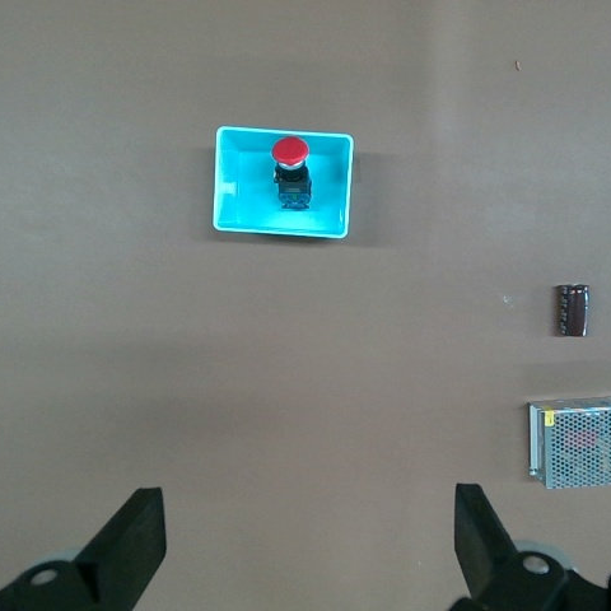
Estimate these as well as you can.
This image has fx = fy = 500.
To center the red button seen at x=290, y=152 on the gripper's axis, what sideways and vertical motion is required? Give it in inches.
1.8in left and 7.7in up

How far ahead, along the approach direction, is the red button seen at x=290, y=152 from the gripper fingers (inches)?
14.2in

